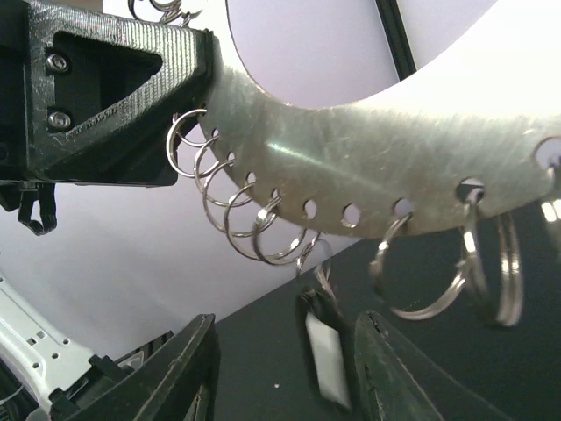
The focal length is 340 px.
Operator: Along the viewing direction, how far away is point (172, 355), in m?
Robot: 0.07 meters.
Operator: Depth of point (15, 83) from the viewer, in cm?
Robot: 13 centimeters.
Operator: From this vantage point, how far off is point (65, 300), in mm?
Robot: 656 millimeters.
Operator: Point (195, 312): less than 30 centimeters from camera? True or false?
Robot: False.
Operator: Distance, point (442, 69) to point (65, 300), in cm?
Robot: 76 centimeters.
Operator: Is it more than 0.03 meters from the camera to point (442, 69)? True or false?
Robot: True.
